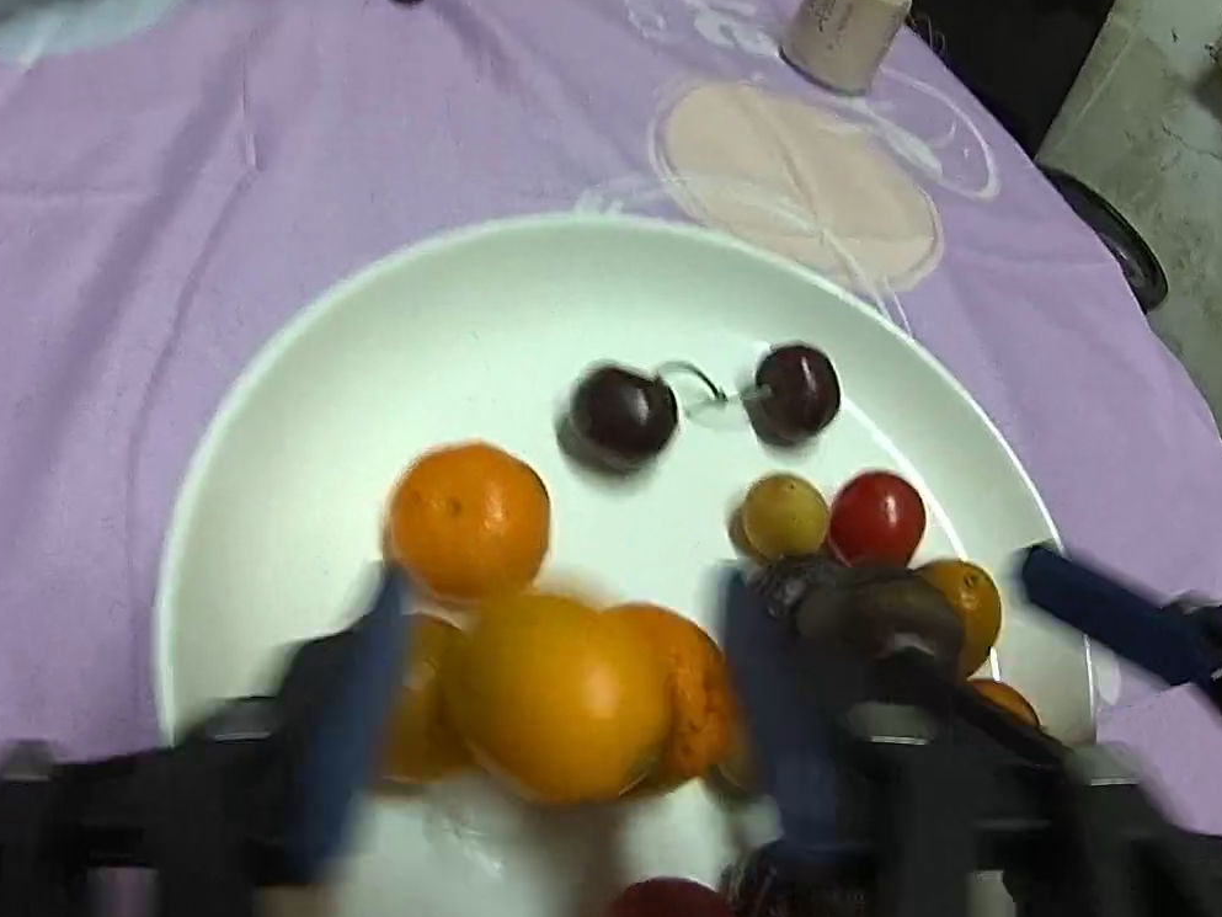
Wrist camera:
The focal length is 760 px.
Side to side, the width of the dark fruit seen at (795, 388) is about 1.2 inches.
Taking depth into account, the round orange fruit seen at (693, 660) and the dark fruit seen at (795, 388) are 4.0 inches apart.
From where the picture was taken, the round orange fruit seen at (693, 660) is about 5.9 inches away.
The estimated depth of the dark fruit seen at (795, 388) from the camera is 8.7 inches.
